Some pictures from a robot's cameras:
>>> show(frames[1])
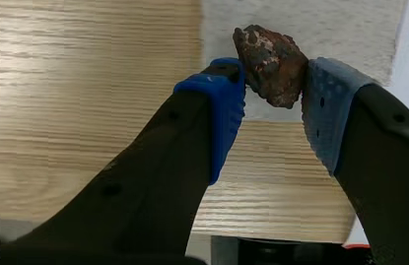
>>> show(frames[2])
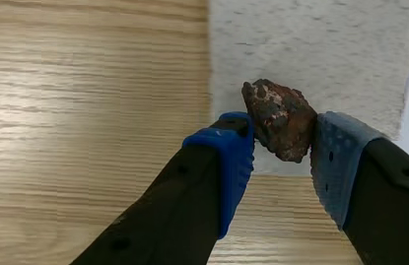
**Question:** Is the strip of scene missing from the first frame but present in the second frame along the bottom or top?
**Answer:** top

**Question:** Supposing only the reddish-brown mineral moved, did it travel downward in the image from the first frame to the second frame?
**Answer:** yes

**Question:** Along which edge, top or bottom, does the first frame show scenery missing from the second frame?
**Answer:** bottom

